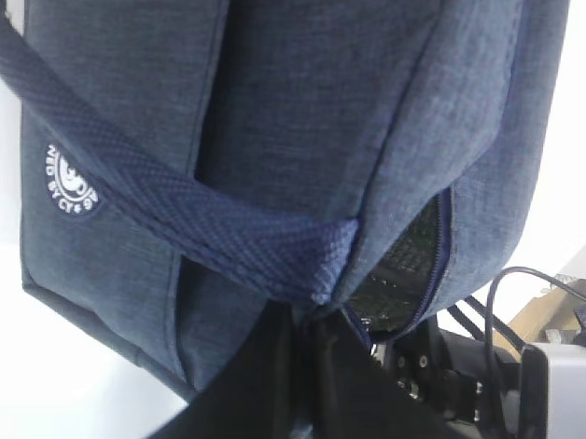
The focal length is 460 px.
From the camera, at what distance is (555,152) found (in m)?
0.488

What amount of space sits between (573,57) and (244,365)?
0.540 metres

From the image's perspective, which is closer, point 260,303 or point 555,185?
point 260,303

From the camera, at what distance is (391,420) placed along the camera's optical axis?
0.067 metres

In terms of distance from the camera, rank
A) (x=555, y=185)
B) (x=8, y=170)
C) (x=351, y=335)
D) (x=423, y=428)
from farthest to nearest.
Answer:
(x=555, y=185)
(x=8, y=170)
(x=351, y=335)
(x=423, y=428)

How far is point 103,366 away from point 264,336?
21.3 centimetres

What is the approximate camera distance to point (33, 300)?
0.805 ft

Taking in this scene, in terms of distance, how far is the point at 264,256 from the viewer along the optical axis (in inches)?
3.94

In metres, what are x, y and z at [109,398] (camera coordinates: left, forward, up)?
(0.107, 0.274, -0.104)

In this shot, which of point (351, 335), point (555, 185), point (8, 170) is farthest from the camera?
point (555, 185)

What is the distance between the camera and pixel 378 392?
0.075m

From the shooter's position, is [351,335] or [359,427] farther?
[351,335]

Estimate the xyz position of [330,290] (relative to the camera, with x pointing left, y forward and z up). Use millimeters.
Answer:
(-8, 99, -15)

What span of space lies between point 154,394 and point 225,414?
0.245 meters

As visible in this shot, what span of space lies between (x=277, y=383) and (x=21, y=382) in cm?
22.9

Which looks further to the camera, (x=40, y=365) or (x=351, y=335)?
(x=40, y=365)

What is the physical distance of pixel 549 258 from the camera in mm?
508

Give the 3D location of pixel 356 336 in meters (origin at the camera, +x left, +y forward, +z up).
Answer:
(-0.013, 0.095, -0.024)

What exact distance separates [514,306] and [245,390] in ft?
1.630

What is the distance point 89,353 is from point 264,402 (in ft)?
0.745

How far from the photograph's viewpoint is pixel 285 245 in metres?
0.099

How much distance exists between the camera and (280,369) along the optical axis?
0.083 metres

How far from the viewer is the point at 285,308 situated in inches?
4.09
